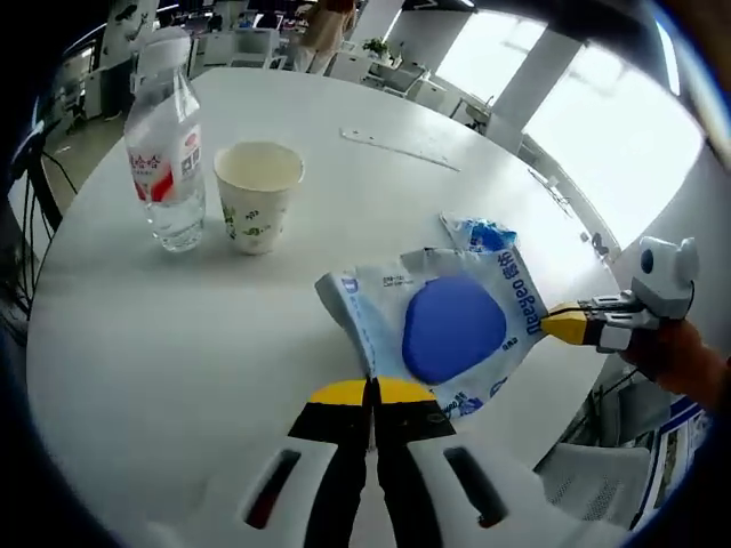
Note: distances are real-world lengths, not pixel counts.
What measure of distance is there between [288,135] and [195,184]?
25.5 centimetres

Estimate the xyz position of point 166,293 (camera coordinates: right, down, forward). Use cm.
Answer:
(-17.0, 1.8, 14.3)

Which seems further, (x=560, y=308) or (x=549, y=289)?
(x=549, y=289)

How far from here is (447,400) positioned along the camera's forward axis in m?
0.15

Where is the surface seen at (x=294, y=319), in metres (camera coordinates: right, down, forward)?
(-0.062, 0.037, 0.181)

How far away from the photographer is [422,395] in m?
0.09

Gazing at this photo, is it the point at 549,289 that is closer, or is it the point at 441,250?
the point at 441,250

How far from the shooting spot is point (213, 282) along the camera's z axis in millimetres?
168

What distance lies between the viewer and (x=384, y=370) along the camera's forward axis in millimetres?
129

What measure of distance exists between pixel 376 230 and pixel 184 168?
210 millimetres

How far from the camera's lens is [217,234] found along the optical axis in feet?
0.63

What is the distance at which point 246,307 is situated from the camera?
0.17 m

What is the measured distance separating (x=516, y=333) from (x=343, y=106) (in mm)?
616

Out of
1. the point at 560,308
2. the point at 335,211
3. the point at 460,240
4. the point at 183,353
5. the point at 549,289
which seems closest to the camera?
the point at 183,353

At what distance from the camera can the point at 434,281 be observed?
0.561 ft

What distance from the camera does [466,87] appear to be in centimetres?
280.6

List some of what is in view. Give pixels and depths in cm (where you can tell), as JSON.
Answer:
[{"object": "empty-looking paper cup", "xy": [258, 194], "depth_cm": 13.9}, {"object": "water bottle", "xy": [163, 160]}, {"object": "flat pouch", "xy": [440, 325], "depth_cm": 15.8}]

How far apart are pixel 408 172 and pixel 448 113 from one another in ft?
11.05
